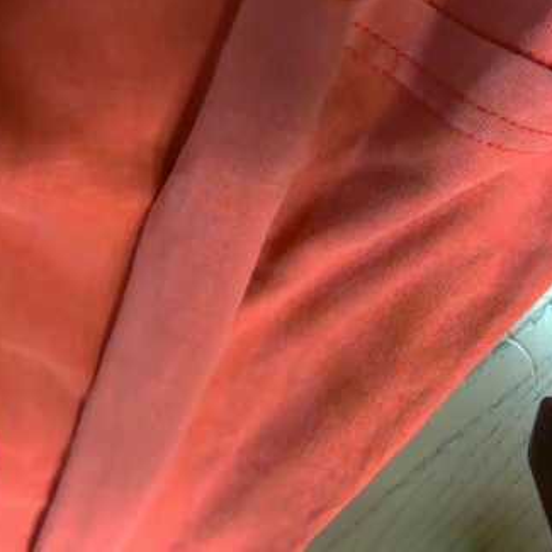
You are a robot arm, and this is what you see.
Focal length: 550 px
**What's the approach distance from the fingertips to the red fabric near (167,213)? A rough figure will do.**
0.07 metres

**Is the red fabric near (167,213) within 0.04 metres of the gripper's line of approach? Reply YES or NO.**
YES

